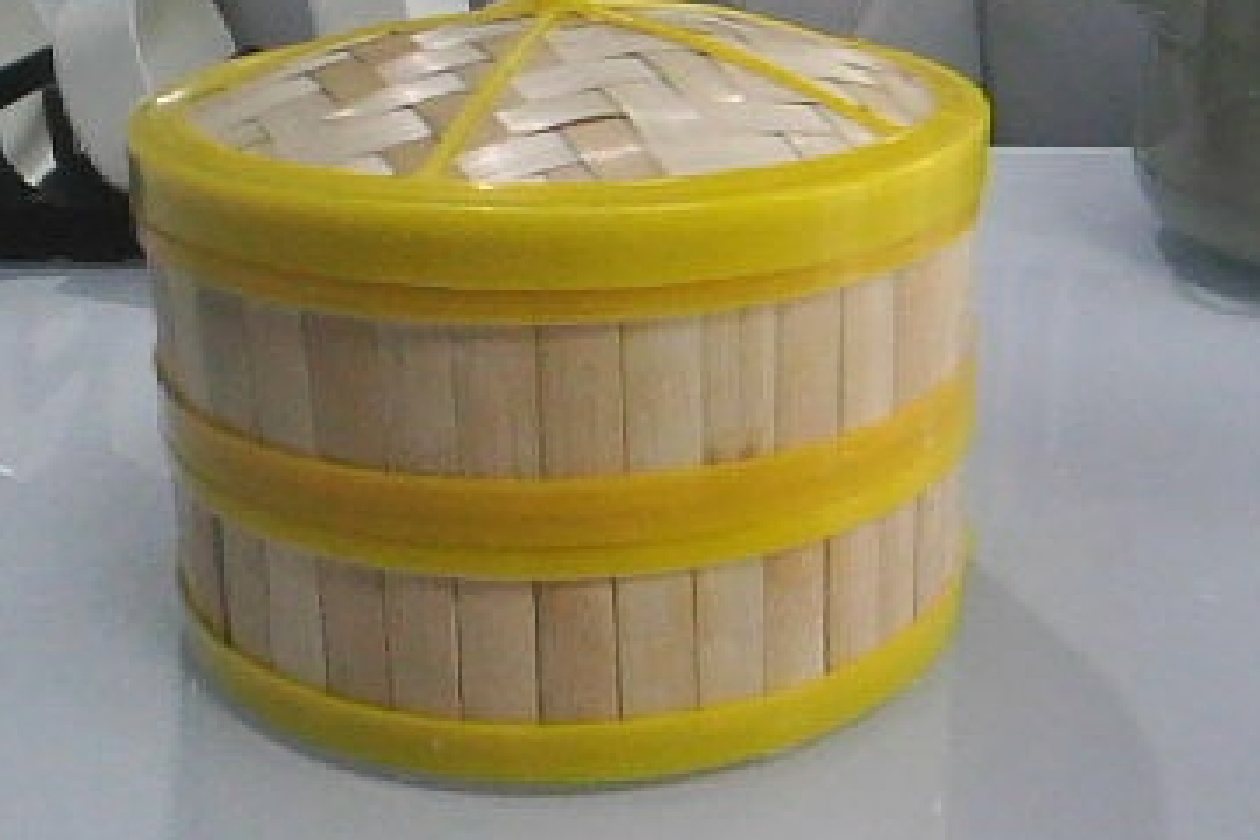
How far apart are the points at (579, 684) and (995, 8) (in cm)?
80.0
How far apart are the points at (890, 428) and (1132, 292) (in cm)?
37.0
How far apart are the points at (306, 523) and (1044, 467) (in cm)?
27.3
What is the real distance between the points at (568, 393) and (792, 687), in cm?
9.3
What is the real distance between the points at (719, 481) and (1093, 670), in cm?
13.4
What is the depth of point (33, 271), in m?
0.77
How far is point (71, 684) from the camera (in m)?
0.45
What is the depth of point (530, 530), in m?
0.38
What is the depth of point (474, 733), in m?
0.40
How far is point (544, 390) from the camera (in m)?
0.36
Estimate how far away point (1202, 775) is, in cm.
41.1
